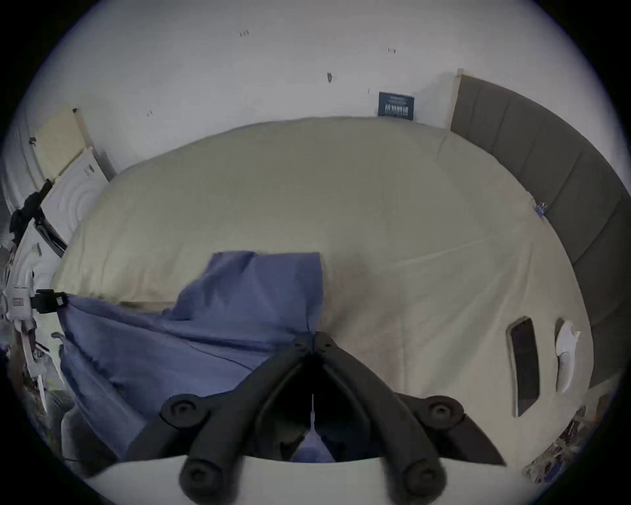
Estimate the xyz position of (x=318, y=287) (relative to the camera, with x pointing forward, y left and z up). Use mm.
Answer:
(186, -3, -35)

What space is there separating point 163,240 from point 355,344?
34.1 cm

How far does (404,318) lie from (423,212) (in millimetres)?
173

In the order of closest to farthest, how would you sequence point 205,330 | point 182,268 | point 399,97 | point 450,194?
point 205,330
point 182,268
point 450,194
point 399,97

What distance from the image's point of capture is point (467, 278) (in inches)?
7.42

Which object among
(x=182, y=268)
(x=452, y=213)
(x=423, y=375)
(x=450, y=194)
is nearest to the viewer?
(x=423, y=375)

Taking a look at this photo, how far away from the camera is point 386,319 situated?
176 mm

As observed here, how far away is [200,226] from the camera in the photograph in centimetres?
27.2

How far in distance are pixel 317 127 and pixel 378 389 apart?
0.695 metres

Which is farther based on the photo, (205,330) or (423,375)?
(205,330)

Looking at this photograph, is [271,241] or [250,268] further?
[271,241]

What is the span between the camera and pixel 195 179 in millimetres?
384

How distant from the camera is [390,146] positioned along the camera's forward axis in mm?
412

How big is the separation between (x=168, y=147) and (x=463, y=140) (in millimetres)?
1451

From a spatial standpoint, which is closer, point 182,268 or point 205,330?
point 205,330

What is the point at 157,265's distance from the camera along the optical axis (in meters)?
0.230

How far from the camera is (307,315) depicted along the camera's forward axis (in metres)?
0.171

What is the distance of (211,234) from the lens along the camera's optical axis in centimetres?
25.9

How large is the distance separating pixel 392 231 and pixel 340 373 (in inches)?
8.37

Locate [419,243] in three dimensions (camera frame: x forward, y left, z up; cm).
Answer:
(22.5, -13.9, 1.2)

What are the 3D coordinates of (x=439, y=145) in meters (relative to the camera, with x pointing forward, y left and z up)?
(0.429, -0.381, 0.330)

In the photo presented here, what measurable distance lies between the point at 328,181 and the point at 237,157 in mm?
293

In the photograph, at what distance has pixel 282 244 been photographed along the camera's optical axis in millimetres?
238
